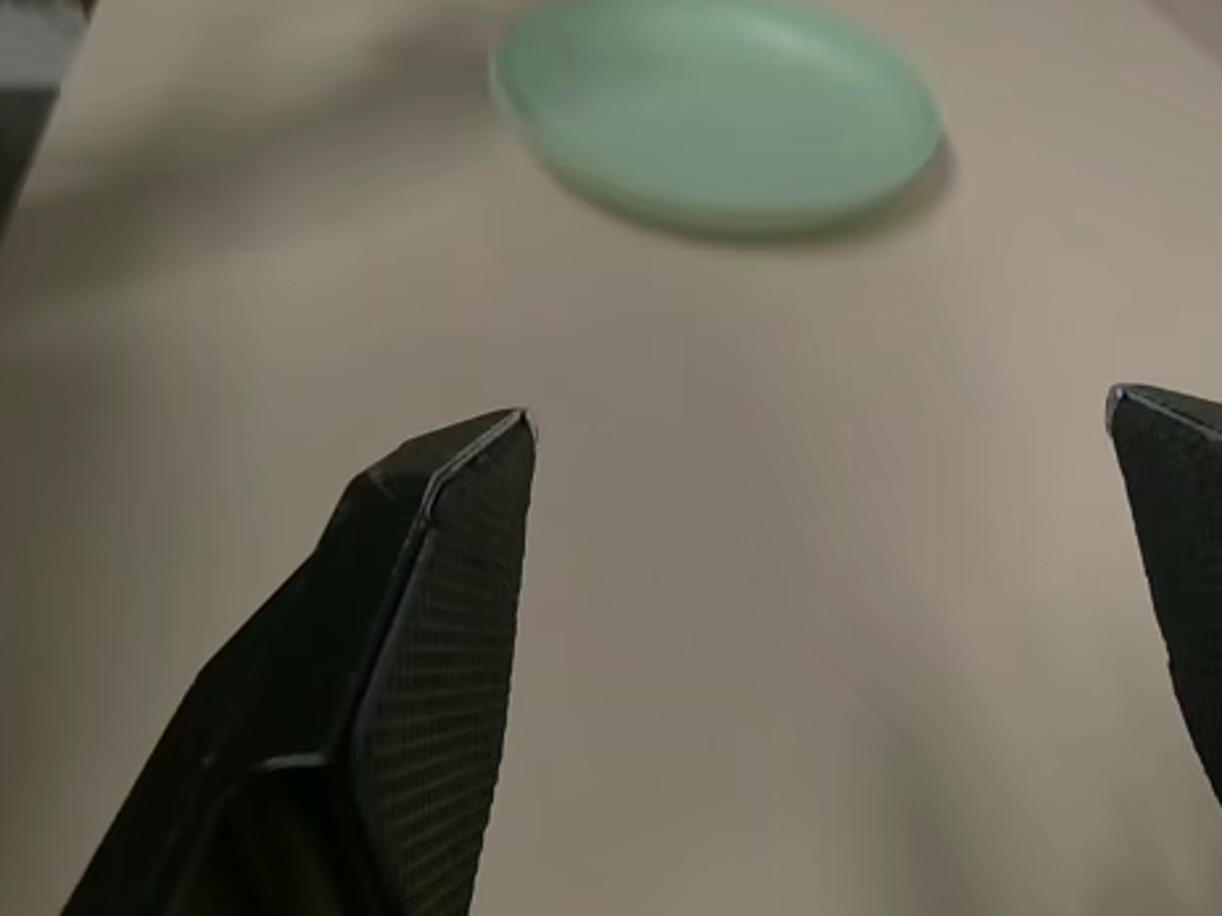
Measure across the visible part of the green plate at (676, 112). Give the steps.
Actual span: about 19.0 cm
Edge pixels: (513, 112), (935, 112)
Apparent span = 935 - 513 = 422 px
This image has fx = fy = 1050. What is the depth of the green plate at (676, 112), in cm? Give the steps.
Distance = focal length * actual span / apparent span = 1050 * 19.0 / 422 = 47.3 cm
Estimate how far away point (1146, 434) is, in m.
0.094
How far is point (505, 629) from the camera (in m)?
0.088
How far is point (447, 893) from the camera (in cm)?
7.1
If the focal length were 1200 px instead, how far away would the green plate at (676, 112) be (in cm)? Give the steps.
Distance = focal length * actual span / apparent span = 1200 * 19.0 / 422 = 54.0 cm
